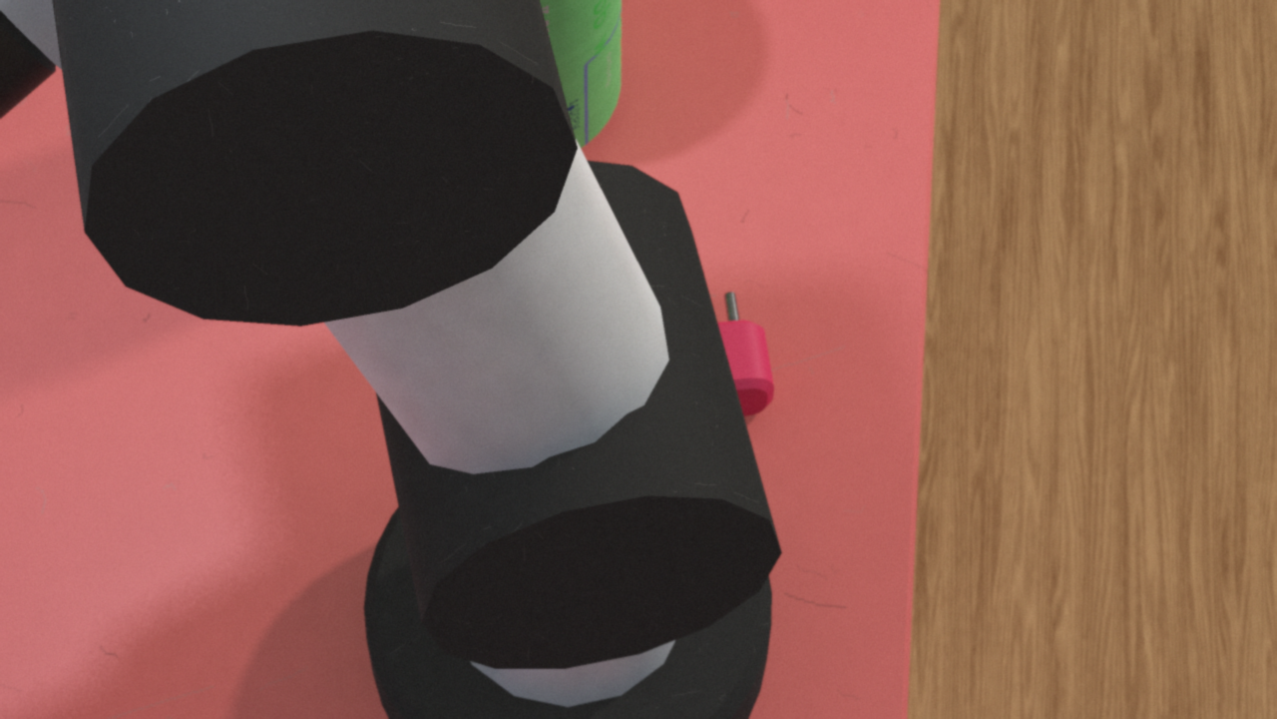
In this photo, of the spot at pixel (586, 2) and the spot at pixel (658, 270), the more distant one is the spot at pixel (586, 2).
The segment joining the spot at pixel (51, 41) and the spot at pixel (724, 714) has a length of 32.2 cm.
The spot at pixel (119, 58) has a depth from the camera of 51.2 cm.
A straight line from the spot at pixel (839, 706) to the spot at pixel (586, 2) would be 25.5 cm long.
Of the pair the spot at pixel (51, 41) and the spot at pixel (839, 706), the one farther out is the spot at pixel (839, 706).
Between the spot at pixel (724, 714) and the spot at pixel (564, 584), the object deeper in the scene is the spot at pixel (724, 714).
